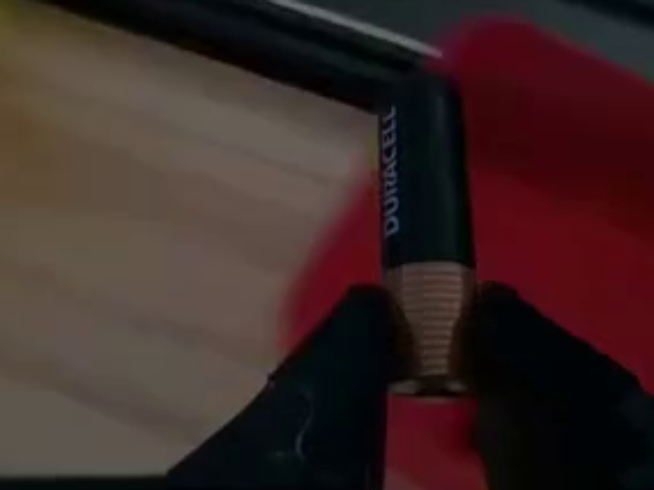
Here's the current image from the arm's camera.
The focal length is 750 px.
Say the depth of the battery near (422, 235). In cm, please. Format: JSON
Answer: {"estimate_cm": 10.4}
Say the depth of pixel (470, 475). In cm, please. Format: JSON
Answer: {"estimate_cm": 21.8}
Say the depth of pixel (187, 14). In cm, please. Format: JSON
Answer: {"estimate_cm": 27.7}
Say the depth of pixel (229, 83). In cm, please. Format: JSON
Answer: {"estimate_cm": 27.9}
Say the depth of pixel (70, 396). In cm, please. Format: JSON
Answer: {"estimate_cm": 22.7}
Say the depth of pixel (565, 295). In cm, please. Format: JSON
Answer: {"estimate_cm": 25.0}
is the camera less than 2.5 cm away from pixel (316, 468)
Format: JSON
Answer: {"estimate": false}
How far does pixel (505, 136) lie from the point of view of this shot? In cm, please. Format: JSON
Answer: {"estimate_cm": 25.0}
